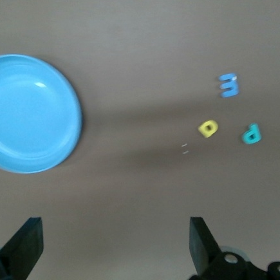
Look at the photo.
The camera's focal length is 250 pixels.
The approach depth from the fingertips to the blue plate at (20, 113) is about 265 mm.
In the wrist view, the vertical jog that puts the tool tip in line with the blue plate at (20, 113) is 64 mm up.
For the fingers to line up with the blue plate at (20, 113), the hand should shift 181 mm to the left.
